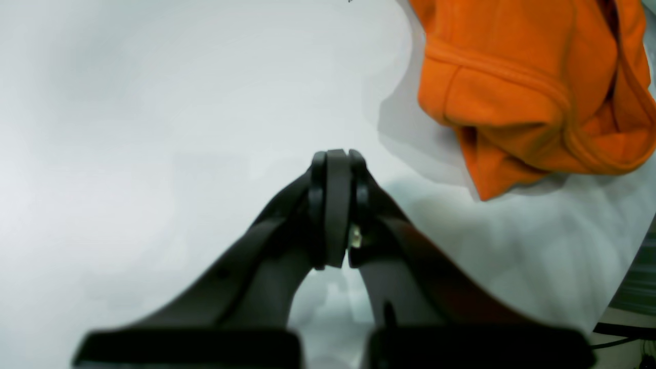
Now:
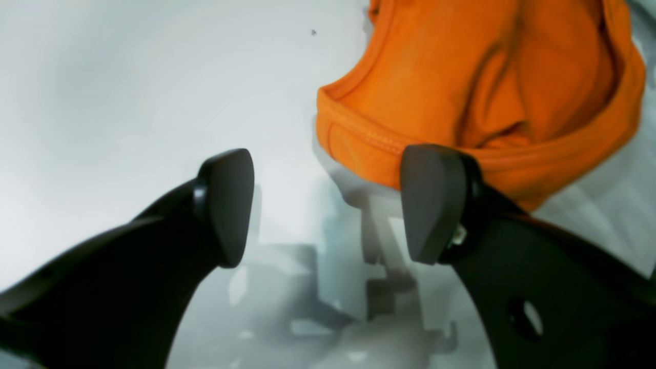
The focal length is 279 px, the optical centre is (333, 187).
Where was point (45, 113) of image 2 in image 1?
[105, 54]
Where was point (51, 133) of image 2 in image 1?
[111, 73]
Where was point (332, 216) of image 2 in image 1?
hidden
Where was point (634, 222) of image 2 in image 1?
[626, 192]
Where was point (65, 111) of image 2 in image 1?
[124, 54]
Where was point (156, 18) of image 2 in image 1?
out of view
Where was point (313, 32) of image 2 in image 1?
out of view
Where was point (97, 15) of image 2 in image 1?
out of view
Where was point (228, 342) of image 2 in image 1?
hidden
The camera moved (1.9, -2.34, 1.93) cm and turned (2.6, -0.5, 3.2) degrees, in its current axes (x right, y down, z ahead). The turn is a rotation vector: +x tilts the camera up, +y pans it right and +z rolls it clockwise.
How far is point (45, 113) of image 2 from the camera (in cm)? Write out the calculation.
Same point in image 1: (105, 54)
Lens distortion: too large to triangulate
Depth ≈ 14.9 cm
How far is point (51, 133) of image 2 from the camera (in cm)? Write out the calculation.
Same point in image 1: (111, 73)
Lens distortion: small
Without the rotation = (111, 73) rotated by (-2.6, 0.5, -3.2) degrees = (113, 100)
Parallax in x = 113 - 51 = 62 px
Pixels from centre = 113 - 333 = -220 px
Depth = (focal length × move right - pixels from centre × move ahead) / parallax = (279 × 1.9 - (-220) × 1.93) / 62 = (530.1 - (-424.6)) / 62 = 954.7 / 62 = 15.4 cm
